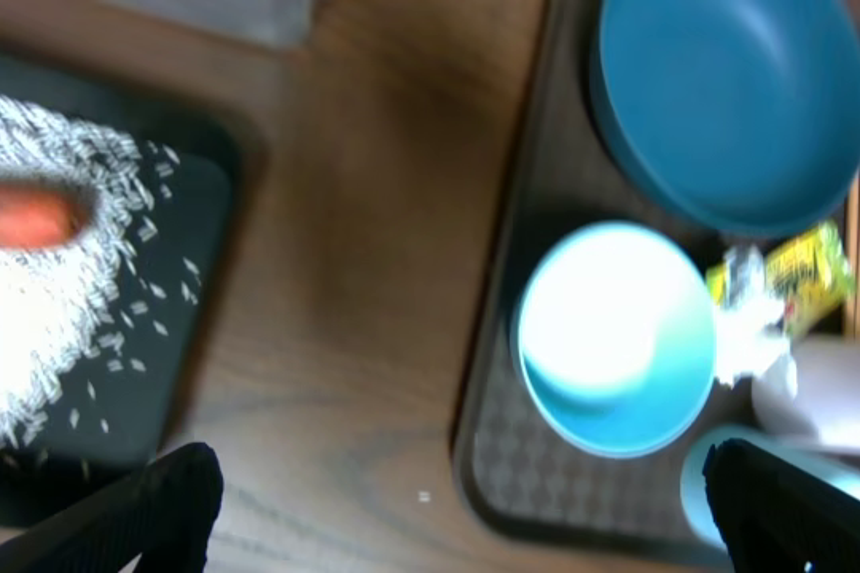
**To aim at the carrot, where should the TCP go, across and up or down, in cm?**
Left: 19.1 cm and up: 0.5 cm

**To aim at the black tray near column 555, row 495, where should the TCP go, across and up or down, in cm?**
Right: 5.3 cm and down: 17.1 cm

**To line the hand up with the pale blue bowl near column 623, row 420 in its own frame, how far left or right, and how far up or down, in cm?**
Right: 9.0 cm and down: 12.6 cm

